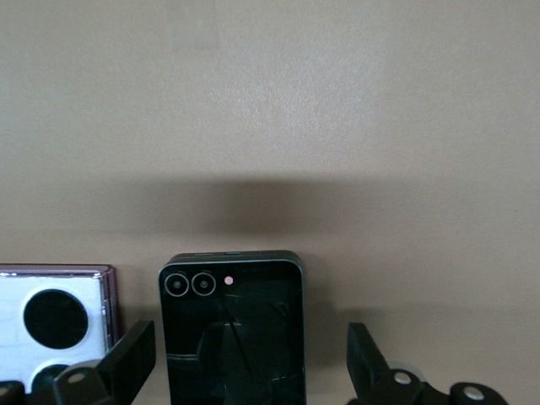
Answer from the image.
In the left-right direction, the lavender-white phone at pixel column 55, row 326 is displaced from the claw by 3.9 in to the left.
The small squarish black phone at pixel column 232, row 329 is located 0.5 in from the end effector's fingertips.
